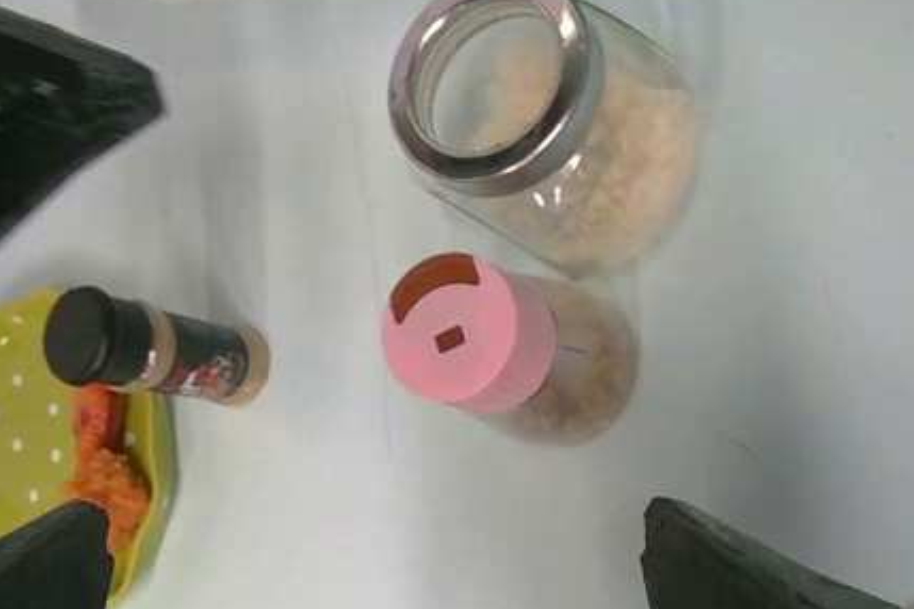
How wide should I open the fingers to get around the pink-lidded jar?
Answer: 1.9 inches.
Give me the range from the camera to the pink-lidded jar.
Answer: 11.0 inches.
